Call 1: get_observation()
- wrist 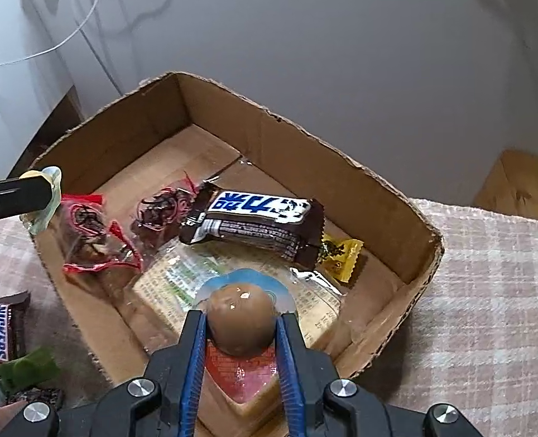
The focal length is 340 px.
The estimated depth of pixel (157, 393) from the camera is 0.072 m.
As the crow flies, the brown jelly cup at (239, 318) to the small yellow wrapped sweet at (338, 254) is 0.112 m.
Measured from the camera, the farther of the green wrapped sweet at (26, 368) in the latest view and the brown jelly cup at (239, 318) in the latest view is the green wrapped sweet.
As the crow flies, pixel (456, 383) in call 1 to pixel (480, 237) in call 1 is 0.114 m.
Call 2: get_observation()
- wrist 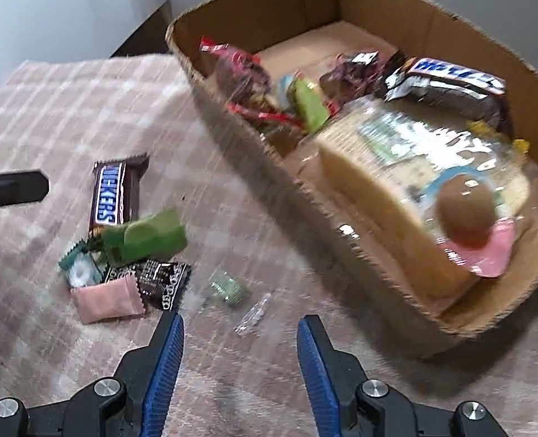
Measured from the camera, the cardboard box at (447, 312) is 0.147 m away.
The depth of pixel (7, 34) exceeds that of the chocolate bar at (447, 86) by 0.185 m.
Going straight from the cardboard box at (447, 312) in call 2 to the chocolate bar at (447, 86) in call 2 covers 0.113 m.
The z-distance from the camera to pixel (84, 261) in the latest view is 0.195 m.
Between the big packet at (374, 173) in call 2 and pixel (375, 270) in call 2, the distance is 0.064 m.
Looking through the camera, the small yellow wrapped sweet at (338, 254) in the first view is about 0.211 m away.
